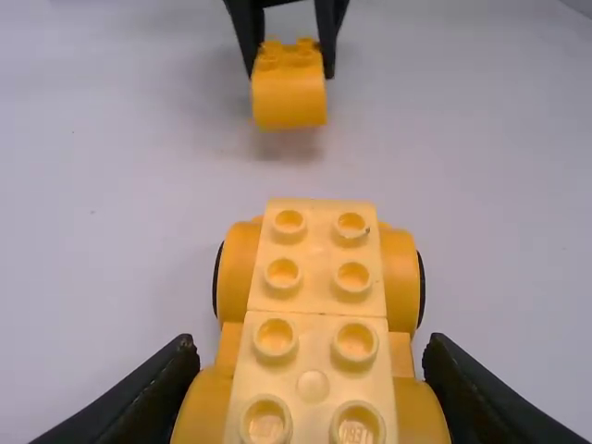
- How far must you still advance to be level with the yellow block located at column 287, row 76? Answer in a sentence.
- The approach-axis offset between the TCP and the yellow block located at column 287, row 76 is 10.0 centimetres.
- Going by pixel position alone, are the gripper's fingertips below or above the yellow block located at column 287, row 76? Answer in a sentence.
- The gripper's fingertips appear below the yellow block located at column 287, row 76 in the image.
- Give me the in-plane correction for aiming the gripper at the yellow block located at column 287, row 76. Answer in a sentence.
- Before approaching the yellow block located at column 287, row 76, the arm must first move 0.8 centimetres left and 6.2 centimetres up.
